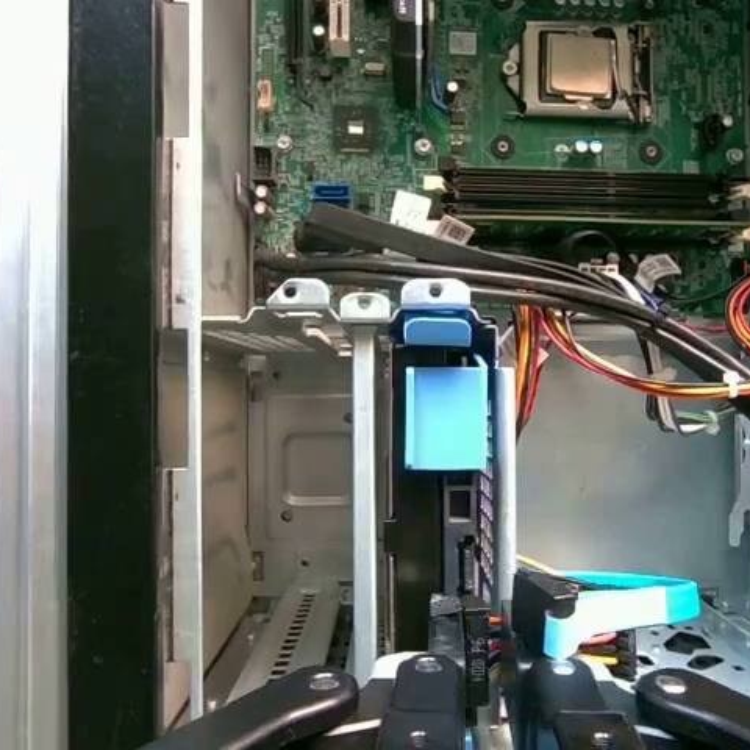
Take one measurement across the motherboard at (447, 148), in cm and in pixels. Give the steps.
Physical size ≈ 24.2 cm
Endpoints: (253, 148), (746, 148)
Apparent size = 746 − 253 = 493 px
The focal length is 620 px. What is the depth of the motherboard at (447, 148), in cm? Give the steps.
Depth = focal length × physical size / apparent size = 620 × 24.2 / 493 = 30.4 cm
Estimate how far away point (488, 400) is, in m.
0.161
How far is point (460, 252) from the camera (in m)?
0.227
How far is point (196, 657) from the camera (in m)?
0.142
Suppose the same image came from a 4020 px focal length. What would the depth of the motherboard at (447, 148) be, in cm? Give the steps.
Depth = focal length × physical size / apparent size = 4020 × 24.2 / 493 = 197.3 cm
